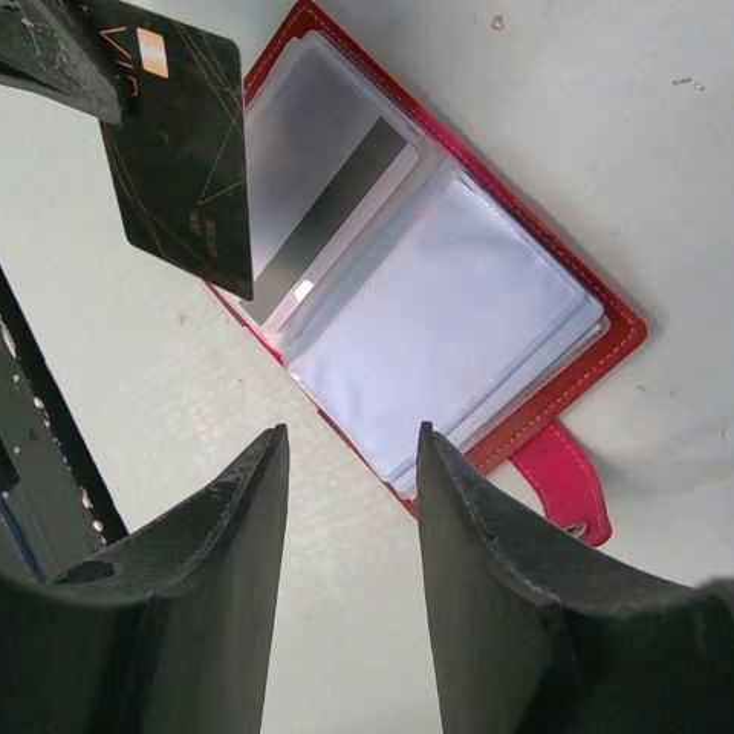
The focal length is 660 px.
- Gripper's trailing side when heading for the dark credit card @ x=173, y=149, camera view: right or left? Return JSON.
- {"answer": "right"}
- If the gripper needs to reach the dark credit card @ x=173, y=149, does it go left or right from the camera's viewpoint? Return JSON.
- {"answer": "left"}
